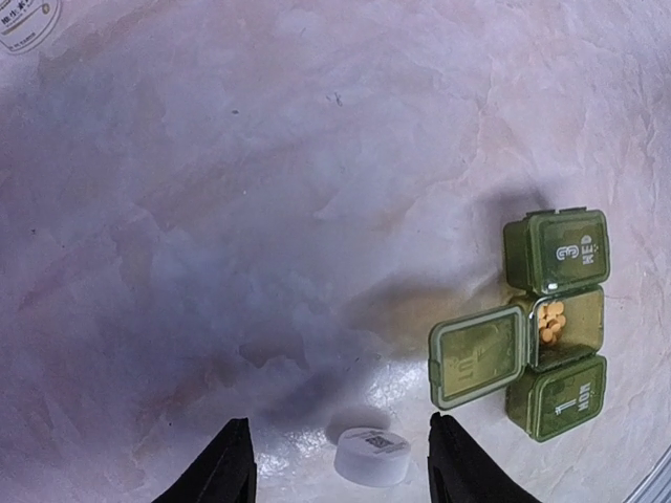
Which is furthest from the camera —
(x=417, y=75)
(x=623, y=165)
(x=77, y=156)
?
(x=623, y=165)

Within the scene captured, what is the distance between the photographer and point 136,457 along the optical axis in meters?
0.113

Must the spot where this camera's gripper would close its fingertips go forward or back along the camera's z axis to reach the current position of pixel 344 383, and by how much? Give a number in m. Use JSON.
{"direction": "forward", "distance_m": 0.033}

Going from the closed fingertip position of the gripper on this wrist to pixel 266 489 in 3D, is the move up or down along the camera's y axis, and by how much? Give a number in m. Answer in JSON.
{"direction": "down", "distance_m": 0.041}

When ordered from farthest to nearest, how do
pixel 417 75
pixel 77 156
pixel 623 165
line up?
pixel 623 165
pixel 417 75
pixel 77 156

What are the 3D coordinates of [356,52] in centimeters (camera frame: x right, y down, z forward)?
(0.8, -7.6, 12.8)

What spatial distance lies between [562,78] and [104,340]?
23.0cm

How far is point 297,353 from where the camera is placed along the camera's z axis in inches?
4.89

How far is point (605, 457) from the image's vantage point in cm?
15.2

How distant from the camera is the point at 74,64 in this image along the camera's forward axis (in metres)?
0.110

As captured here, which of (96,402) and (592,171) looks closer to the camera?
(96,402)

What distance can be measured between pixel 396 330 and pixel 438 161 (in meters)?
0.064

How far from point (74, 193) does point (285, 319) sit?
3.57 inches

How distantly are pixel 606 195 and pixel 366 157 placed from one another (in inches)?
4.94

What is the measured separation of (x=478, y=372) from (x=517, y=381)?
0.031 metres

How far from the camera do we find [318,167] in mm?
126

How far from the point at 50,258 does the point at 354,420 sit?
0.129 metres

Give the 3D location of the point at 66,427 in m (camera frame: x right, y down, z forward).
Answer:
(-0.108, 0.070, 0.108)

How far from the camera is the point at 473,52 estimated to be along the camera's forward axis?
137 millimetres

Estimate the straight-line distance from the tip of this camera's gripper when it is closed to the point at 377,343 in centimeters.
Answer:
4.1

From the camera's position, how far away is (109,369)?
11.3 cm

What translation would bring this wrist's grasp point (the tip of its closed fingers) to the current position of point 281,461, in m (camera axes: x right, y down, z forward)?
(-0.022, 0.028, 0.029)

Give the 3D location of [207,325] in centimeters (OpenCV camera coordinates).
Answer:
(-4.4, 2.5, 11.9)

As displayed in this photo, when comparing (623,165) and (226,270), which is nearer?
(226,270)

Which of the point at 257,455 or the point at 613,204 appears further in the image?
the point at 613,204

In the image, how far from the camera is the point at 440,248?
0.436ft

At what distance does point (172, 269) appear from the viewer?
0.117 metres
